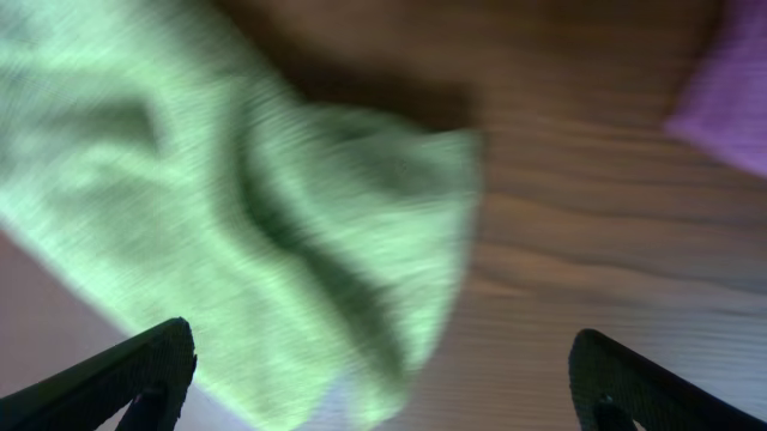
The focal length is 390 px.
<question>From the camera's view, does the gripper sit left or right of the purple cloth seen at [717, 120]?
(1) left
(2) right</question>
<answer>1</answer>
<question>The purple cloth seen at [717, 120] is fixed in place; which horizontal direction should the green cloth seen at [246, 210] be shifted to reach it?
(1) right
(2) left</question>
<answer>1</answer>
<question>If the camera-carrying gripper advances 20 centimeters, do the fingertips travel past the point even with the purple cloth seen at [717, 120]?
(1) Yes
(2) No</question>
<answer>1</answer>
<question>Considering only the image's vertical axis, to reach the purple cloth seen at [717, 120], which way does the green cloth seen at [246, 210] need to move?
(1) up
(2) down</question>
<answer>1</answer>
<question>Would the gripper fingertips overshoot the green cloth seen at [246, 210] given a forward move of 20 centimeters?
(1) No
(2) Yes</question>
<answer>2</answer>
